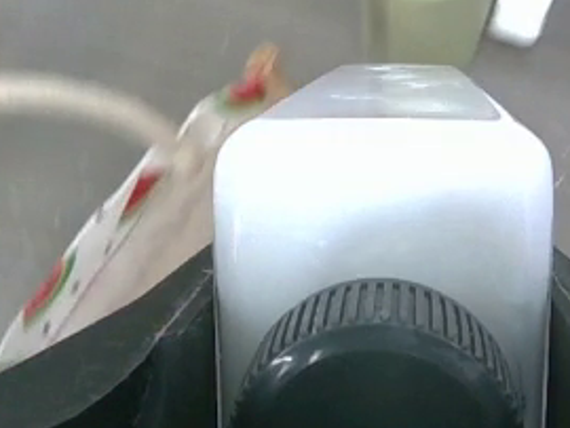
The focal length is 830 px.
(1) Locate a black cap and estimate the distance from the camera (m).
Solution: (385, 380), 0.094 m
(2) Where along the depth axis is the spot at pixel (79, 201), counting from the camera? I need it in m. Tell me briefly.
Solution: 0.481 m or so.
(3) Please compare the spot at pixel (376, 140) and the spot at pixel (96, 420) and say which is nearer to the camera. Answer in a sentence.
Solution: I'd say the spot at pixel (96, 420).
